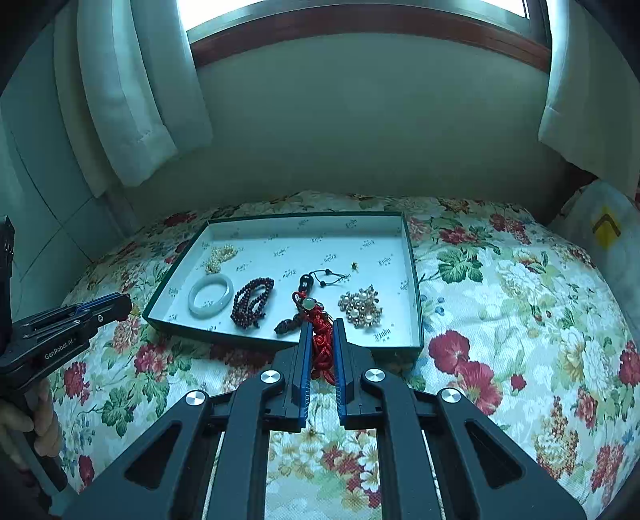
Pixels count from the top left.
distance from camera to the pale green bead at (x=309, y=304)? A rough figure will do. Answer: Close to 0.13 m.
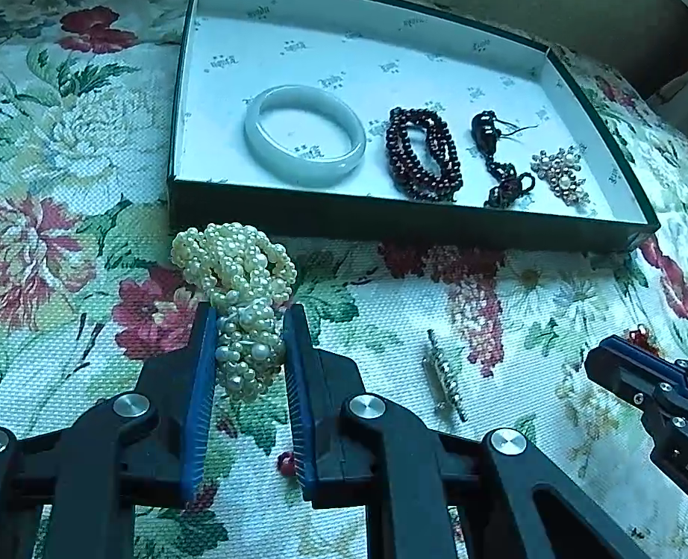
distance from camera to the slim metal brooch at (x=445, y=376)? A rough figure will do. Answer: Close to 0.20 m.
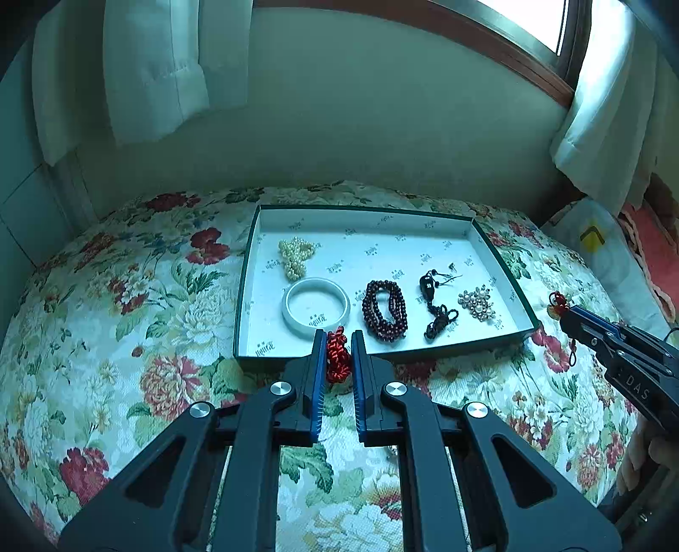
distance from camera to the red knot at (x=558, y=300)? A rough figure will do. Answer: Close to 0.33 m.
